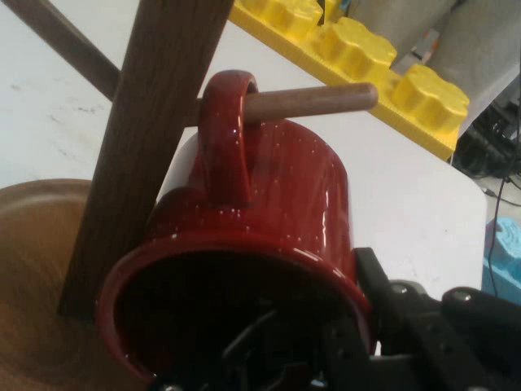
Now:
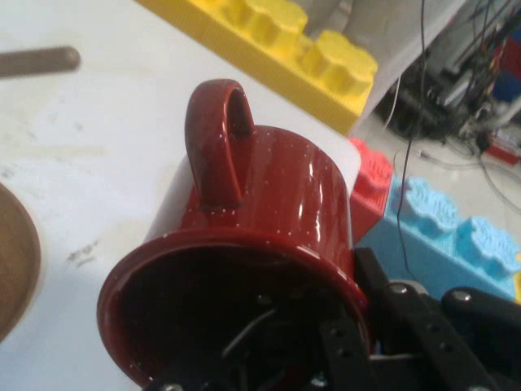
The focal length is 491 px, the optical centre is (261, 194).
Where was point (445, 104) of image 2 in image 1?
[512, 138]
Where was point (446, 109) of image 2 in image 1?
[513, 143]
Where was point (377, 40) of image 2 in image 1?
[465, 74]
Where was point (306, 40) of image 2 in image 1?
[393, 74]
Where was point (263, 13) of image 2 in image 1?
[355, 47]
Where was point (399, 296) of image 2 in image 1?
on the gripper
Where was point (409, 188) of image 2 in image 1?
[499, 229]
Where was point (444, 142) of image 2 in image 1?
[507, 180]
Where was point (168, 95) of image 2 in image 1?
hidden
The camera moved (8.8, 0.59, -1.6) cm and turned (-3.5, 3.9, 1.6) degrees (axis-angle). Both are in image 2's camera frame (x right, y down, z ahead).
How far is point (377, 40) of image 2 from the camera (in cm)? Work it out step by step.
Same point in image 1: (465, 74)
Lens distortion: small
Without the rotation = (465, 74) rotated by (3.5, -3.9, -1.6) degrees = (426, 40)
Shift in x = 426 − 377 = 49 px
Pixels from centre = 426 − 261 = 165 px
Depth = (focal length × move right − pixels from centre × move ahead) ÷ shift = (491 × 8.8 − 165 × (-1.6)) ÷ 49 = (4320.8 − (-264)) ÷ 49 = 4584.8 ÷ 49 = 93.6 cm
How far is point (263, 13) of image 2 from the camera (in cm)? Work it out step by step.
Same point in image 1: (355, 47)
Lens distortion: small
Without the rotation = (355, 47) rotated by (3.5, -3.9, -1.6) degrees = (318, 13)
Shift in x = 318 − 263 = 55 px
Pixels from centre = 318 − 261 = 57 px
Depth = (focal length × move right − pixels from centre × move ahead) ÷ shift = (491 × 8.8 − 57 × (-1.6)) ÷ 55 = (4320.8 − (-91.2)) ÷ 55 = 4412 ÷ 55 = 80.2 cm
